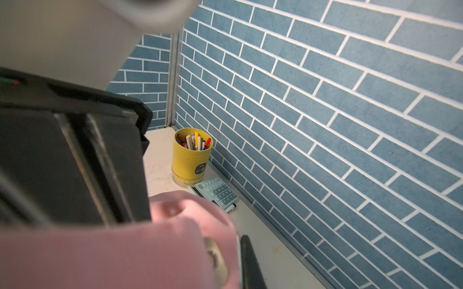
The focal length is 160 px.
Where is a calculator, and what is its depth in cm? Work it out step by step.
Location: (213, 189)
Edge pixels: (200, 182), (236, 201)
Size in the image = sqrt((236 - 200)**2 + (201 - 182)**2) = 41 px
Real size ~ 13.8 cm
Depth = focal length * real size / size in the image = 160 * 13.8 / 41 = 53.9 cm
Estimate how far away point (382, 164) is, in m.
0.335
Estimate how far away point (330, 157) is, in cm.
39.4
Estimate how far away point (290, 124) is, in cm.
43.9
